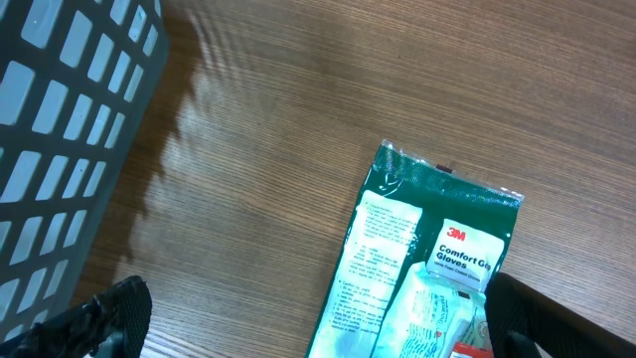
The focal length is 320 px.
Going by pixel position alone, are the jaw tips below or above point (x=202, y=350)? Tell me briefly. The jaw tips appear above point (x=202, y=350) in the photo.
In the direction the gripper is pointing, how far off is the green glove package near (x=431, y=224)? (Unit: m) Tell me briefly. I'd say 0.158 metres.
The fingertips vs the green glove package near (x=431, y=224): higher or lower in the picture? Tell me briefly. The fingertips are lower in the picture.
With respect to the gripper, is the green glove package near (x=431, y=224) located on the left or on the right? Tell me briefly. Pretty sure it's right.
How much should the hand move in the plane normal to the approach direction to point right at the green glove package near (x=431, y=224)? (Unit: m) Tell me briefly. Move the gripper 0.095 metres right and 0.081 metres down.
